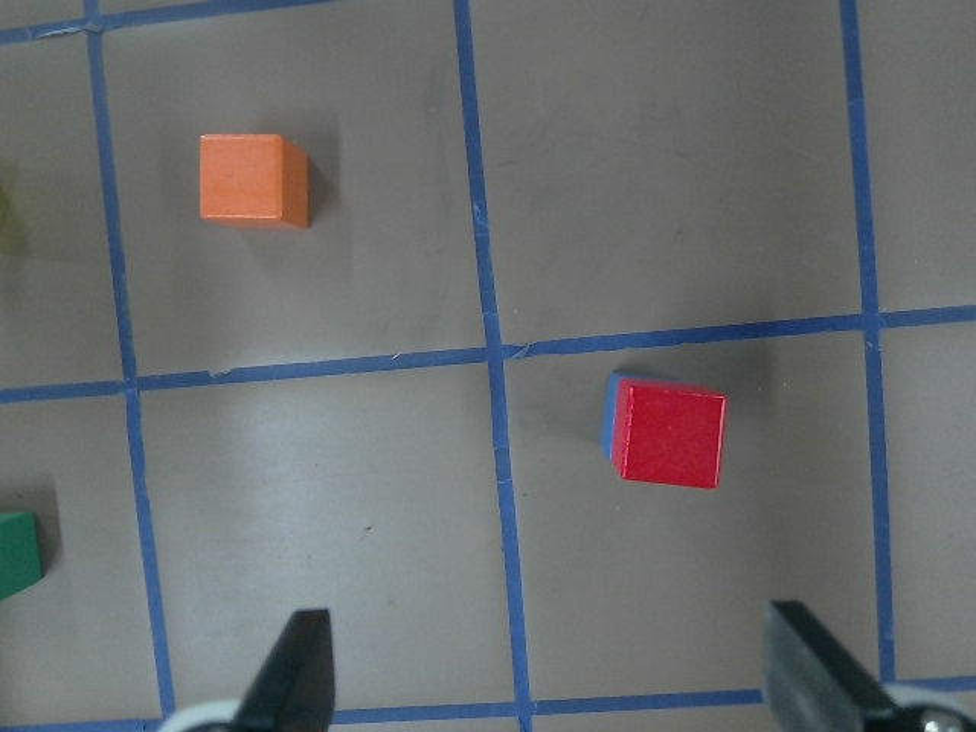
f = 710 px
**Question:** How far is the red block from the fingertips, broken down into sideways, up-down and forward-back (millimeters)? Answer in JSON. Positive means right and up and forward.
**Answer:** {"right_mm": 77, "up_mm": 5, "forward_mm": 202}

